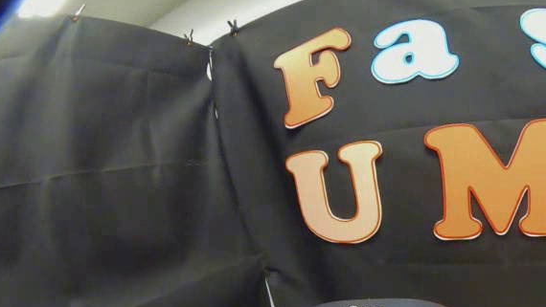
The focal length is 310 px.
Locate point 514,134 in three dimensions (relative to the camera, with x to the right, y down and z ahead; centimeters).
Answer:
(53.1, -8.5, 54.1)

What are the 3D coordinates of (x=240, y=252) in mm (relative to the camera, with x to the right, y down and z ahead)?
(-133, 401, 1085)

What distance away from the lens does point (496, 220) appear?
54.6 cm

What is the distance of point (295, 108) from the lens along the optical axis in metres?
1.028

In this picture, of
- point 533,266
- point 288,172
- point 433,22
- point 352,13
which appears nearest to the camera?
point 533,266

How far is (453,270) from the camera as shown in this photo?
1.991 feet

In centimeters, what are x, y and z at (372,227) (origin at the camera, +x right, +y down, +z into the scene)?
(27.6, 23.4, 80.1)

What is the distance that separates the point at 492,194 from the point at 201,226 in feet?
2.865

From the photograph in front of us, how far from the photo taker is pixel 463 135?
0.631 meters

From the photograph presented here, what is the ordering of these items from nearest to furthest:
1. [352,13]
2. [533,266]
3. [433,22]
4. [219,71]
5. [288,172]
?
[533,266] → [433,22] → [352,13] → [288,172] → [219,71]

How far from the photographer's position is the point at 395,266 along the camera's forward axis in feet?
2.422

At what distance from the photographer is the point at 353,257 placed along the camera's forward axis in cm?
84.2

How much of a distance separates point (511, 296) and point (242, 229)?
953mm

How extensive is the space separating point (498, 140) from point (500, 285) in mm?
410

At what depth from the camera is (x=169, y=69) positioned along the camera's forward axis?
3.657 ft

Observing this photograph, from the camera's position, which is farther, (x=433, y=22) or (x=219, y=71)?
(x=219, y=71)

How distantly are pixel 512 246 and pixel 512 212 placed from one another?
3.66 inches

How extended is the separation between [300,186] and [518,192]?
2.180ft

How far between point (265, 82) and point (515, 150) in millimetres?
859

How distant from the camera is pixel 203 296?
2.795 ft

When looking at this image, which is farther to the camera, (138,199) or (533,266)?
(138,199)

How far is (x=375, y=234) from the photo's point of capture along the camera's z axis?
2.587 ft

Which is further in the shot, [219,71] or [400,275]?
[219,71]
